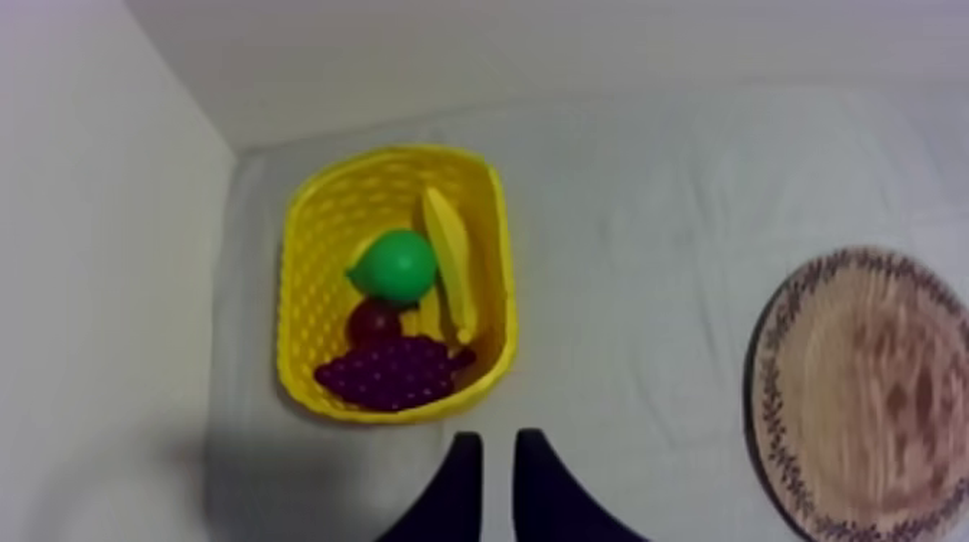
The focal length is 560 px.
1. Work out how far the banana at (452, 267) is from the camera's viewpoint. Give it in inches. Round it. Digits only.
20
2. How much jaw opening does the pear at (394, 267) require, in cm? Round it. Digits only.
7
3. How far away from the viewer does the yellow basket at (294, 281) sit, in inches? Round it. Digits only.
18
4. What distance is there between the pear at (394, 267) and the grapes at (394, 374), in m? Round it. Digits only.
0.10
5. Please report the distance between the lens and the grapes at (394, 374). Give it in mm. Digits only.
450
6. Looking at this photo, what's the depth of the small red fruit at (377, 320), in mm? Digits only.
492
